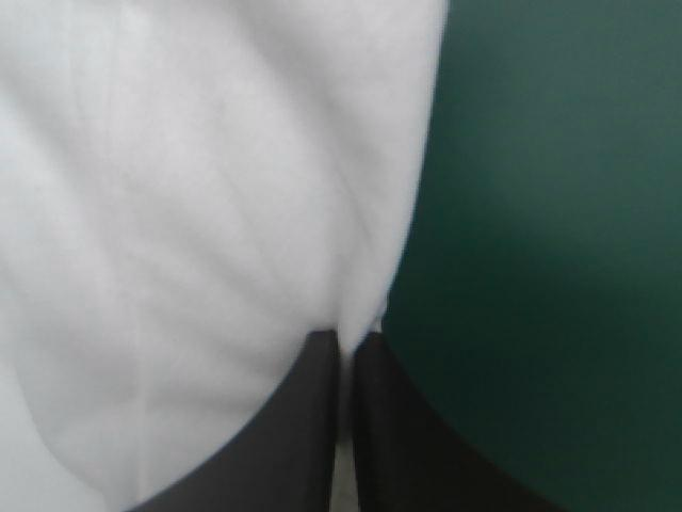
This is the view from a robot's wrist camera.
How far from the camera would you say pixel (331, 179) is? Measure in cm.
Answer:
12.0
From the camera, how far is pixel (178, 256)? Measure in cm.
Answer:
13.6
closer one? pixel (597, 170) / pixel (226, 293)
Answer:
pixel (597, 170)
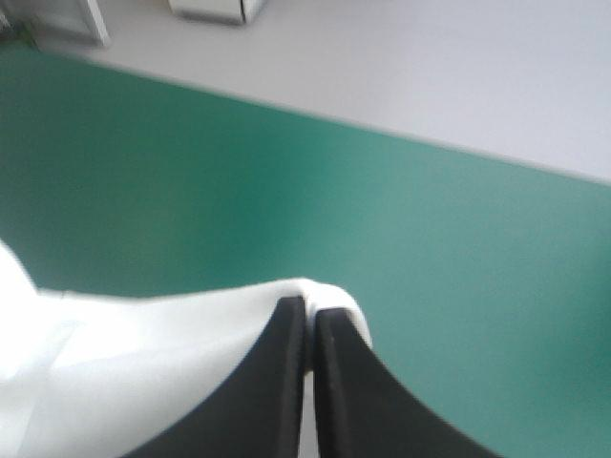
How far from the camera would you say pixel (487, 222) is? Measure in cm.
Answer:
61.1
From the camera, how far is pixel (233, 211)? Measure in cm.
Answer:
62.2
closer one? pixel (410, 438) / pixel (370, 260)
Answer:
pixel (410, 438)
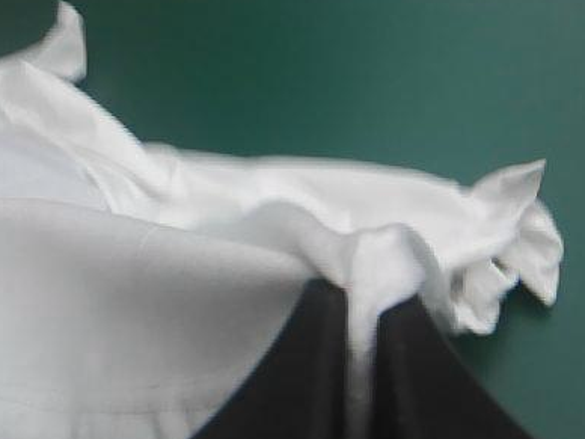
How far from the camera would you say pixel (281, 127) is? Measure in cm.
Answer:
62.8
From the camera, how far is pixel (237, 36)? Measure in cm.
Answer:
68.4
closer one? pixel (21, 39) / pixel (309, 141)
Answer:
pixel (309, 141)
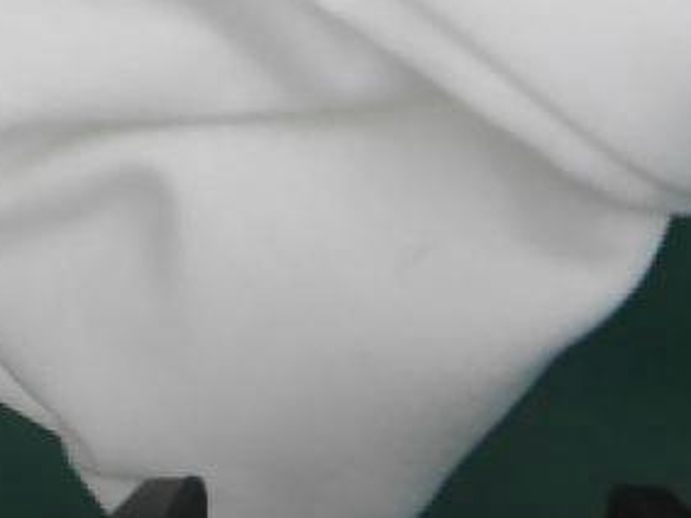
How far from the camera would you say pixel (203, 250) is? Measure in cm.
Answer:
17.7
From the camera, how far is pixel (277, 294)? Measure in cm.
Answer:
17.5
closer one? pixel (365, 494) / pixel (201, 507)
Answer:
pixel (201, 507)
